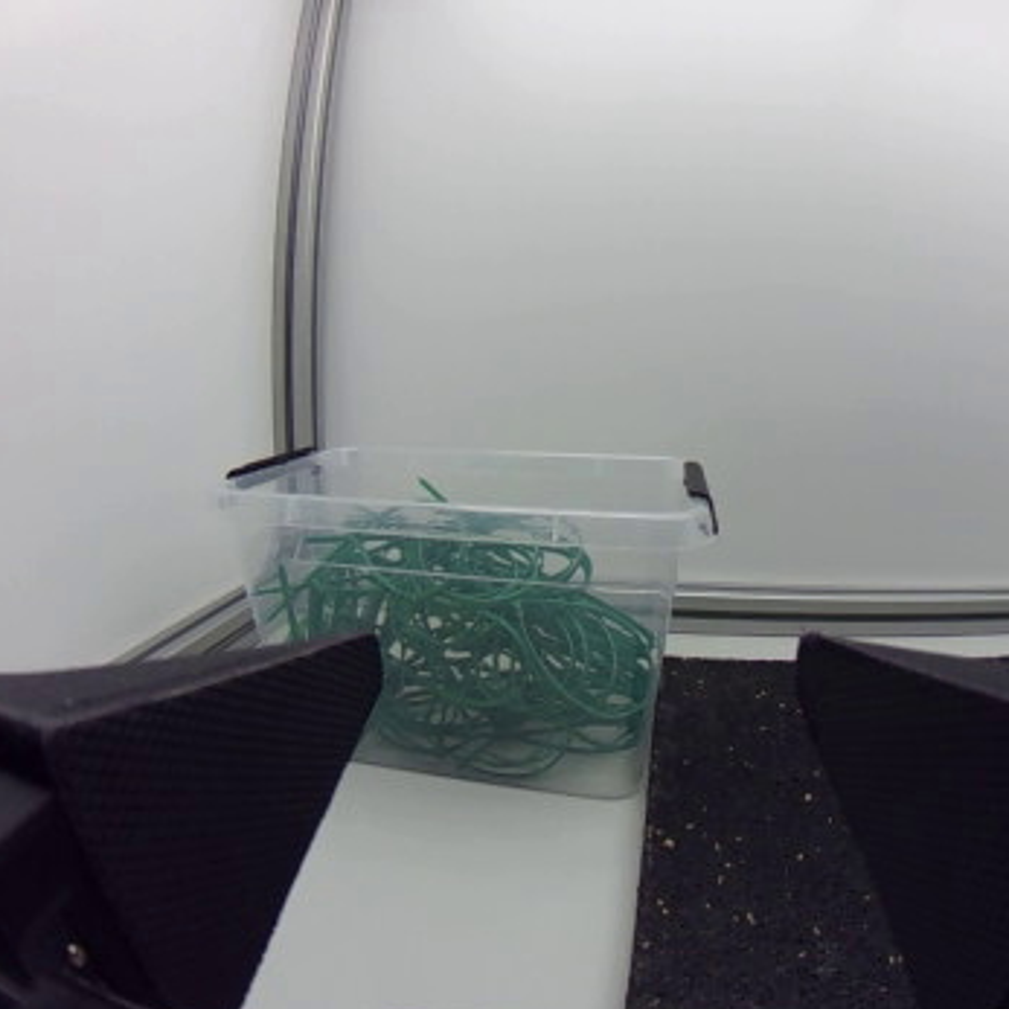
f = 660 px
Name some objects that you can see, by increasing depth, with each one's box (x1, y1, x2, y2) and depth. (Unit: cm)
1. clear plastic bin: [221, 448, 718, 797]; 32.2 cm
2. green cable: [253, 509, 660, 776]; 33.4 cm

